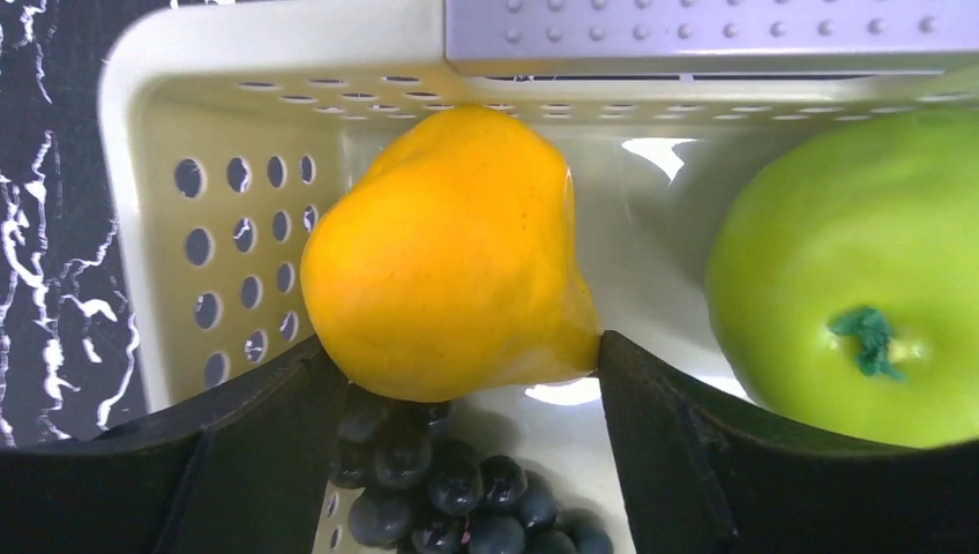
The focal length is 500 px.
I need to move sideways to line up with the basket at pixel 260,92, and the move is 4.3 centimetres to the left.
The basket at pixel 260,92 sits 10.1 centimetres from the camera.
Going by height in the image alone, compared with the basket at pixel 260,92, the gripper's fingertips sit lower.
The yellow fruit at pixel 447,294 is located 5.5 centimetres from the end effector's fingertips.
